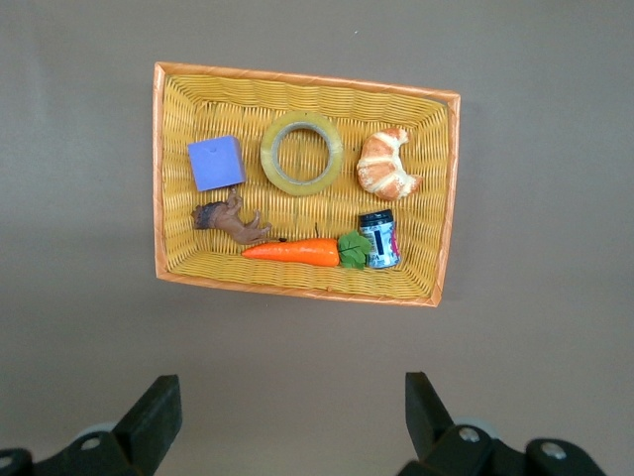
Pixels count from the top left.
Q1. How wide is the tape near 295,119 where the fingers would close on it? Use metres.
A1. 0.110 m

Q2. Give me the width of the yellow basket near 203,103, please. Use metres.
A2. 0.392 m

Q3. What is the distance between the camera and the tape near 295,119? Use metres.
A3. 0.503 m

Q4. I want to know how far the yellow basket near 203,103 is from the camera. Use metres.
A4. 0.536 m

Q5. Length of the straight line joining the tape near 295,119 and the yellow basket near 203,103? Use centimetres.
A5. 14.0 cm

